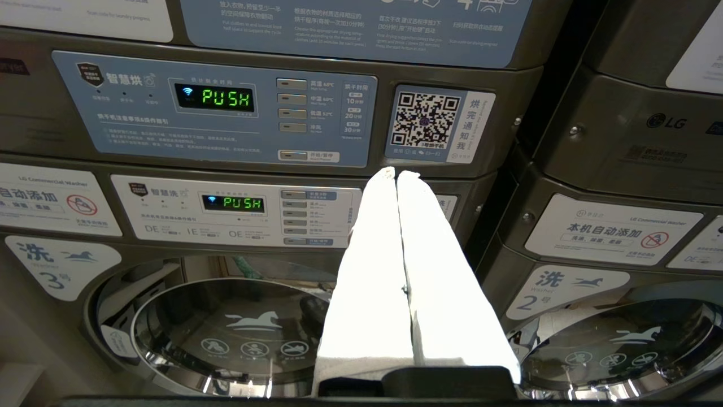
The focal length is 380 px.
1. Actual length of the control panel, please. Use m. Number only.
0.280
